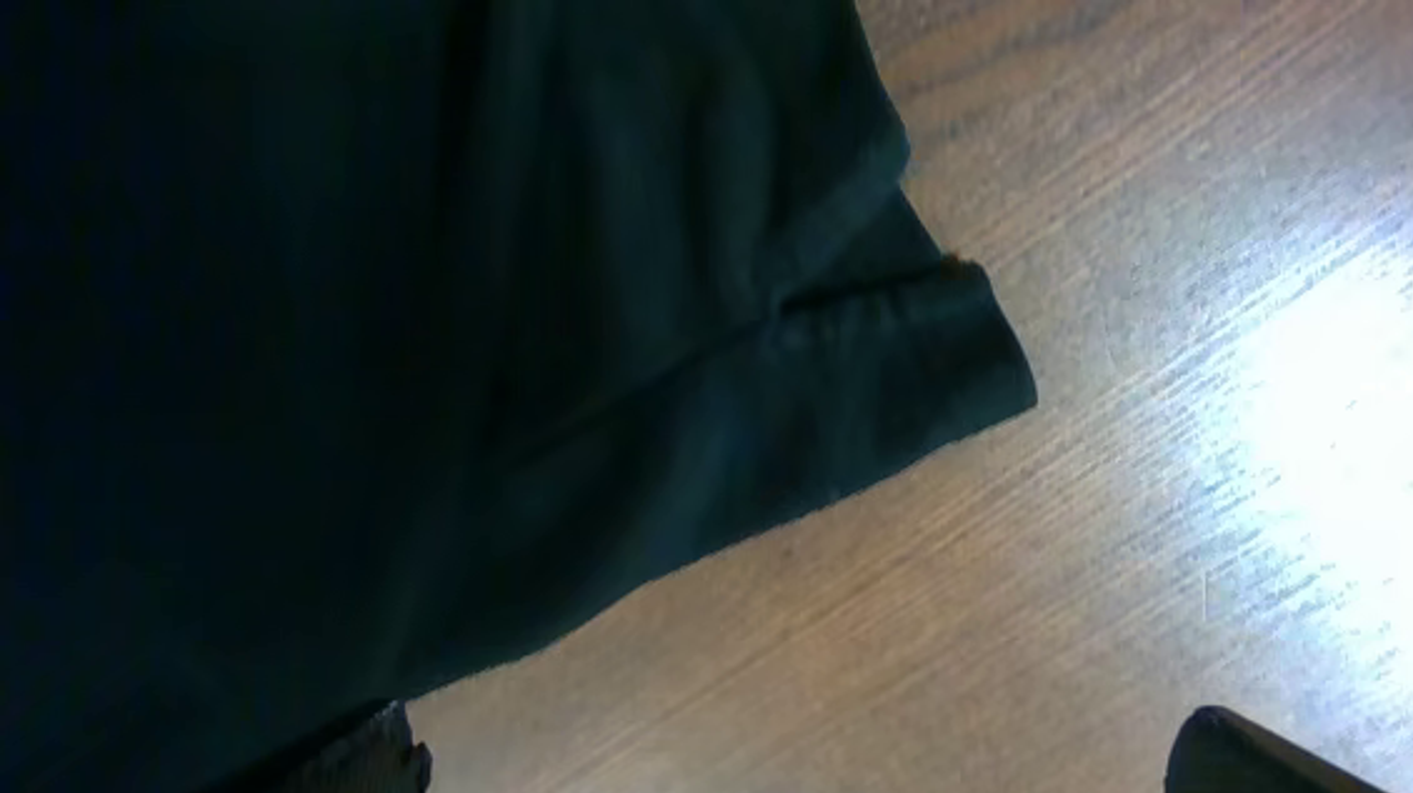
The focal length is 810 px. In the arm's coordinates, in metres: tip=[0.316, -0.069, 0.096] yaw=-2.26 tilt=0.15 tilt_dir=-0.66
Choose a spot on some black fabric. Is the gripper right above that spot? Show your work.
Black fabric: at (491, 308)
Going straight down, the gripper lands at: (797, 473)
Gap right in the image ≈ -0.070 m
Gap up in the image ≈ 0.038 m
Image right, in the arm's axes = (cos(yaw), sin(yaw)) = (cos(-2.26), sin(-2.26)) = (-0.636, -0.772)
Image up, in the arm's axes = (-sin(yaw), cos(yaw)) = (0.772, -0.636)
Move = gap right × image right + gap up × image up = -0.070 × (-0.636, -0.772) + 0.038 × (0.772, -0.636) = (0.074, 0.030) m
New position = tip + move = (0.316, -0.069) + (0.074, 0.030) = (0.390, -0.039) m
Length of the move = √(0.074² + 0.030²) = 0.080 m
Lined up (within 0.02 m)? 0.080 ≥ 0.02, so no
